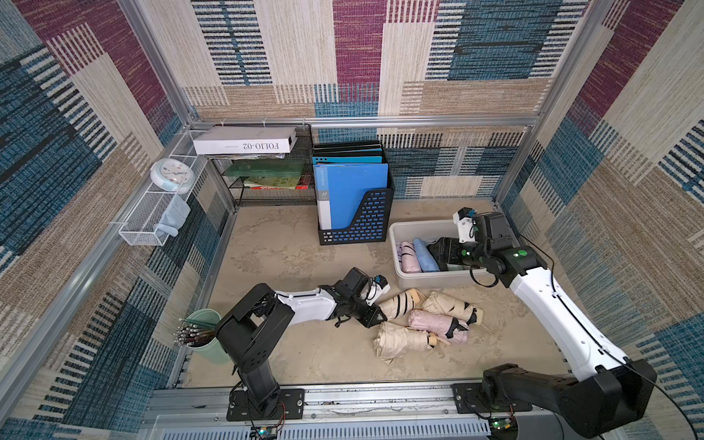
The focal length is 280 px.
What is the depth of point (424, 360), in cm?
82.2
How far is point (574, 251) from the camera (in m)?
0.849
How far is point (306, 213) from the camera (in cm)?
119.2
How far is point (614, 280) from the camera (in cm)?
71.5
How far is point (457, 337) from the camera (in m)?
0.819
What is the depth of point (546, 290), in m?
0.487
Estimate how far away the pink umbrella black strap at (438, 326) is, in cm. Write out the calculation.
Edges: (407, 319), (469, 333)
True size ≈ 18.5 cm
Size in pixels = √((469 - 407)² + (333 - 319)²) = 64 px
Depth = focal length × true size / size in pixels = 280 × 18.5 / 64 = 80.9 cm
